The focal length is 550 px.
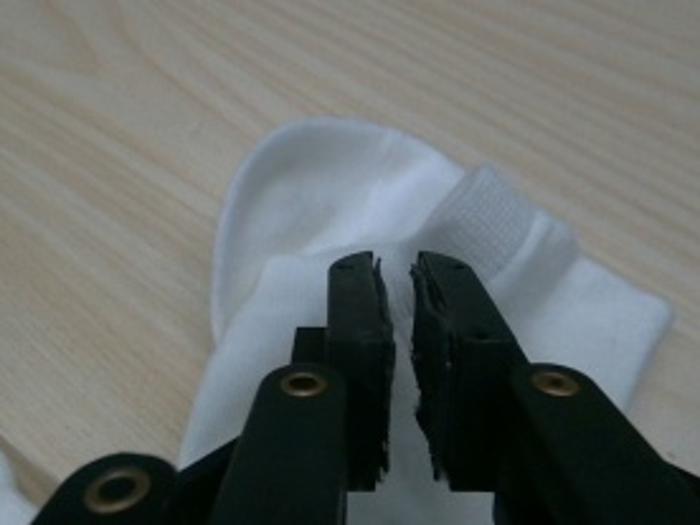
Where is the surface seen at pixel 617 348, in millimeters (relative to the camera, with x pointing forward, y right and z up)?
(117, 57, -18)

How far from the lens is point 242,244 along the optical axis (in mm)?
117

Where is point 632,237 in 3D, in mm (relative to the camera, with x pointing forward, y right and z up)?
(147, 75, 7)

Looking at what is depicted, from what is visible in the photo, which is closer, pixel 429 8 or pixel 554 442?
pixel 554 442

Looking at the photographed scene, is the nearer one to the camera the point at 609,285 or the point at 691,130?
the point at 609,285

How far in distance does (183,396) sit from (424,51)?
0.13 meters

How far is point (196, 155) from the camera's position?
15.4 centimetres

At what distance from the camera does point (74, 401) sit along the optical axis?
12.1cm

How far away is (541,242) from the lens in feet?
0.39

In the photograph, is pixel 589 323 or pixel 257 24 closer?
pixel 589 323

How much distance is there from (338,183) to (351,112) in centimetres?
4.8

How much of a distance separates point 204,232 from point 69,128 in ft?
0.18

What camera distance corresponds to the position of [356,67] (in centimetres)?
17.2

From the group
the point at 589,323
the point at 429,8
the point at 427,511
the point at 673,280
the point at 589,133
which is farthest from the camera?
the point at 429,8

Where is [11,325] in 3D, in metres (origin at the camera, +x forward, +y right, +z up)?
(0.129, -0.080, -0.015)

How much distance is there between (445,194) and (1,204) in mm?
115

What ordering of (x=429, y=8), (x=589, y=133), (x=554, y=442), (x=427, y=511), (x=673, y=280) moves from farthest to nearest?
(x=429, y=8) → (x=589, y=133) → (x=673, y=280) → (x=427, y=511) → (x=554, y=442)

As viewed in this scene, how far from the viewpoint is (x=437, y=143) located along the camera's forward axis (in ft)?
0.52

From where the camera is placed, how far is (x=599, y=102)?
169 mm

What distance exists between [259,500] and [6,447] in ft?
0.31

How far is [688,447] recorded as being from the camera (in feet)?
0.40

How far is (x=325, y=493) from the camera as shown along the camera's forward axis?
0.05m

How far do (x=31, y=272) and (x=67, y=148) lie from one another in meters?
0.04
